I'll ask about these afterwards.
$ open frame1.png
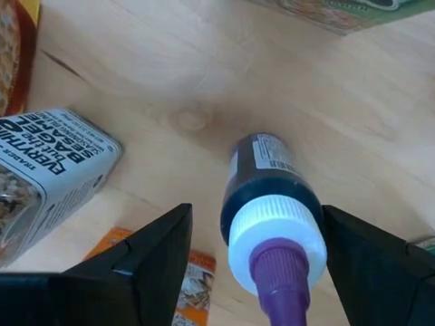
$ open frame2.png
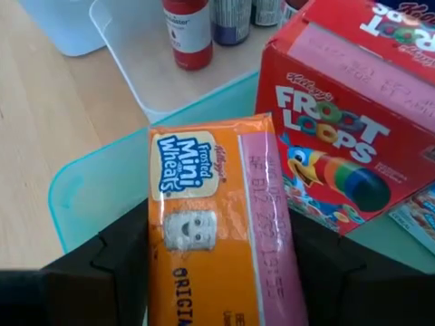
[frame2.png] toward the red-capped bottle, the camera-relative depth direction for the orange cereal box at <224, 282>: farther
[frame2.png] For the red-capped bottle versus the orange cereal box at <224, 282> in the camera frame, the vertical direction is up.
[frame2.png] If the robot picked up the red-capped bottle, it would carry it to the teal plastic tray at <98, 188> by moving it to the left in the frame.
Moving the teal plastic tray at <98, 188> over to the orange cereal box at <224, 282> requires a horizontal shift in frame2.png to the right.
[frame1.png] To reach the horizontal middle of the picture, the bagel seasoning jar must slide right.
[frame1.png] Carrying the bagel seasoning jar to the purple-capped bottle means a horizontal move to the right in the frame.
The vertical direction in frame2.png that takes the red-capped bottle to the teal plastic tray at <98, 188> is down.
